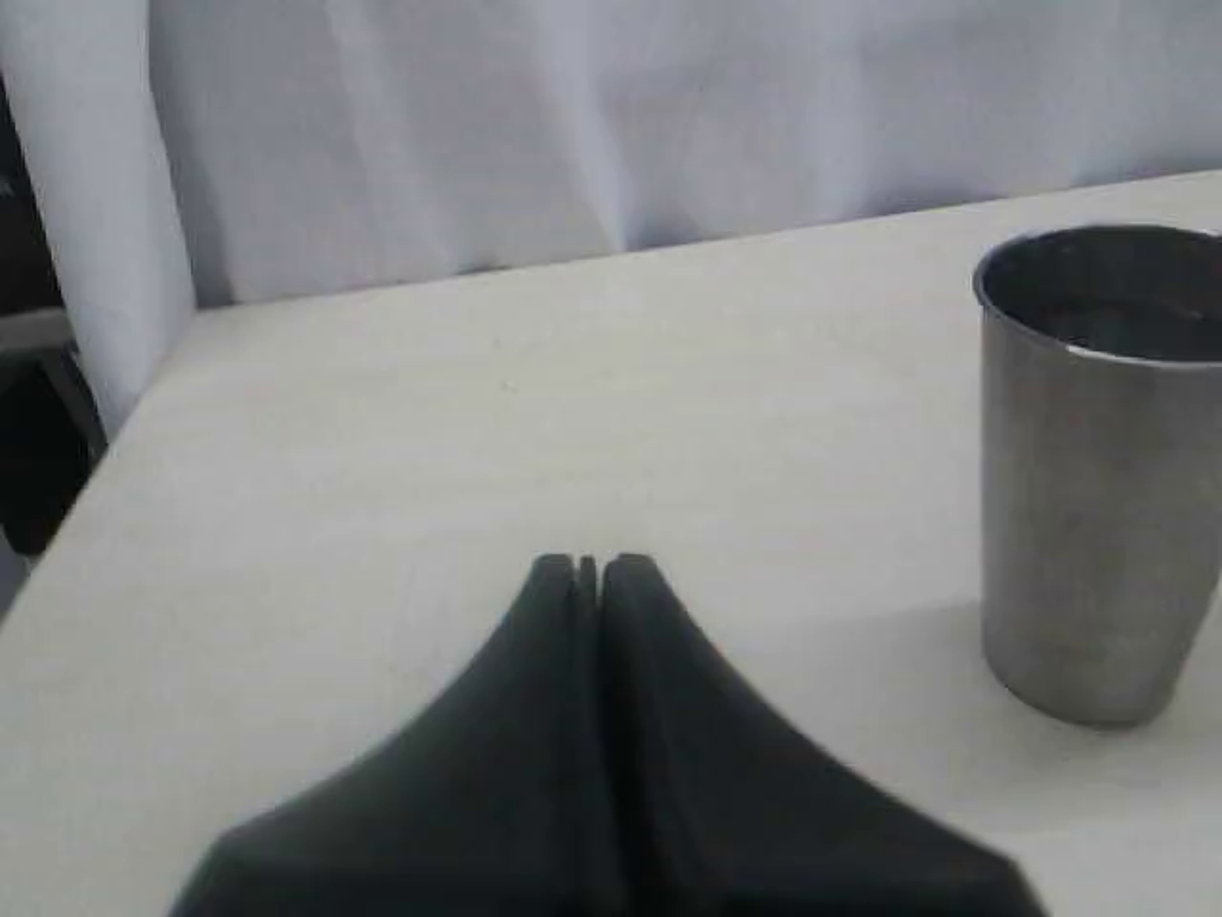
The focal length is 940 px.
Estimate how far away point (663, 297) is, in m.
0.62
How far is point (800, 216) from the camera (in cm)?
68.7
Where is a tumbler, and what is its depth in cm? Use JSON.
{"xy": [1098, 476], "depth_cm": 25.5}
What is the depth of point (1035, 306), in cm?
30.7
